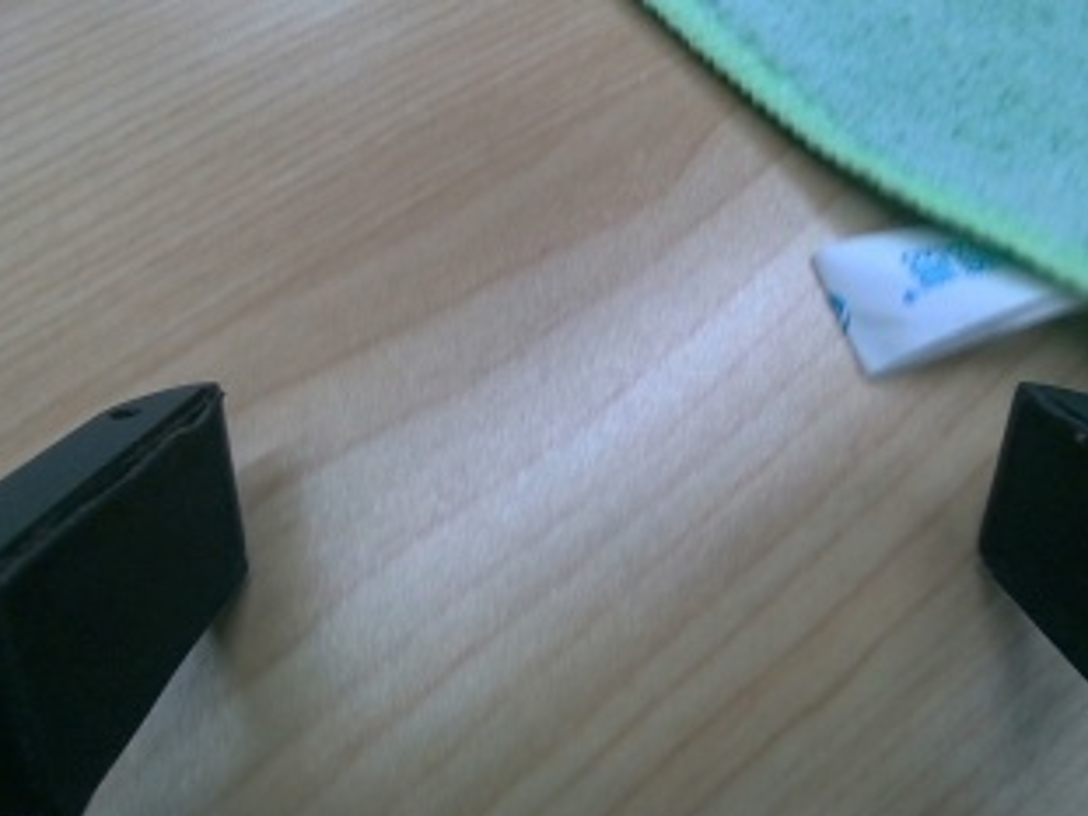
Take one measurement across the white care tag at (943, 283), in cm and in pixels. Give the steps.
Physical span: about 1.8 cm
Endpoints: (927, 237), (967, 349)
Apparent span = sqrt((967 - 927)^2 + (349 - 237)^2) = 119 px
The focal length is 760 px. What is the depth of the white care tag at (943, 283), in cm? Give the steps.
Distance = focal length * physical span / apparent span = 760 * 1.8 / 119 = 11.5 cm
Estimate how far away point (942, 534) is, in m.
0.098
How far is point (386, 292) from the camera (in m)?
0.109
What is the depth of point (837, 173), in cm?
11.8
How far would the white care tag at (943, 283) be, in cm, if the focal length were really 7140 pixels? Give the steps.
Distance = focal length * physical span / apparent span = 7140 * 1.8 / 119 = 108.0 cm
